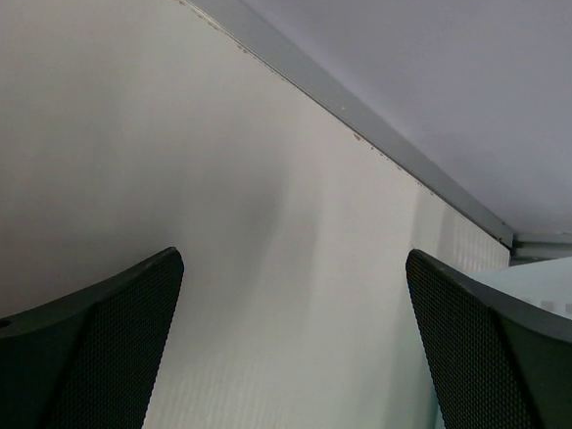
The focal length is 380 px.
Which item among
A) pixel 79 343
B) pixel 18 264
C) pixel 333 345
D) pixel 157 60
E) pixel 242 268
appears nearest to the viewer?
pixel 79 343

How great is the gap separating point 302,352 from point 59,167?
13.9 centimetres

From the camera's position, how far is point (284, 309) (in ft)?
0.628

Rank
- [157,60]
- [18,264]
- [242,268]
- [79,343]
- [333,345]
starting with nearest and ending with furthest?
[79,343] < [18,264] < [157,60] < [242,268] < [333,345]

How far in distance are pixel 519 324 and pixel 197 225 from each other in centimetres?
12.1

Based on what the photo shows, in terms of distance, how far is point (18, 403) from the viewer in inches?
2.58

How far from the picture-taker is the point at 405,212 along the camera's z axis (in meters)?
0.265

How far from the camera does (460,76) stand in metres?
0.210

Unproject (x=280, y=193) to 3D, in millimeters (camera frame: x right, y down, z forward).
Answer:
(-3, -11, 192)

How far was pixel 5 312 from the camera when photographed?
4.68 inches

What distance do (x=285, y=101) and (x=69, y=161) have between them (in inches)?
4.14

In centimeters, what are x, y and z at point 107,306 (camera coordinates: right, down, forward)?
(-4.3, 2.2, 9.4)

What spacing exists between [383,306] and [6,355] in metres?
0.216

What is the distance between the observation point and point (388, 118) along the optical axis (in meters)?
0.271

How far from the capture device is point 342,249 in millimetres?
221

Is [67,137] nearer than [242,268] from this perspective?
Yes

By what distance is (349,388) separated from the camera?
0.223 metres

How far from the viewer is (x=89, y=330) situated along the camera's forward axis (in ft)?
0.282

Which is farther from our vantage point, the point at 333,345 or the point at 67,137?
the point at 333,345

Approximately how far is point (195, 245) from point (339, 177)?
3.83 inches

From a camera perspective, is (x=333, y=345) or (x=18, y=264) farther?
(x=333, y=345)

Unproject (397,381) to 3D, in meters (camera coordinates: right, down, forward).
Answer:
(0.074, 0.112, 0.254)

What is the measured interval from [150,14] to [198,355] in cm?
13.8
